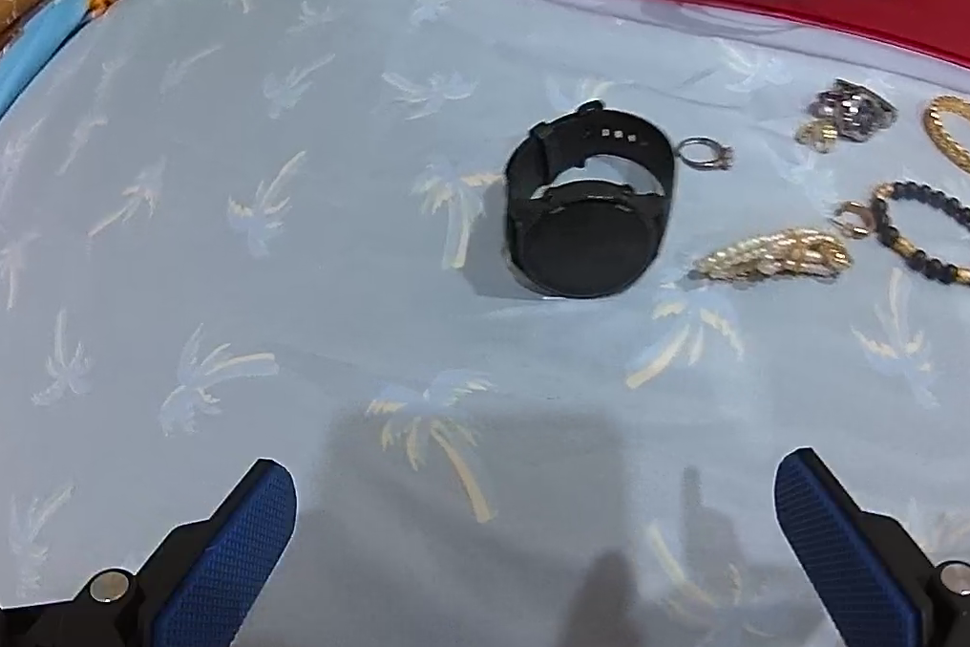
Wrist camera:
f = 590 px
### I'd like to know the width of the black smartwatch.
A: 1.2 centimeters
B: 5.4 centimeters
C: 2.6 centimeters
B

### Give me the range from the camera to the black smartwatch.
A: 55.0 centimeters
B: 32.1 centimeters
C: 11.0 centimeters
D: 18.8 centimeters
D

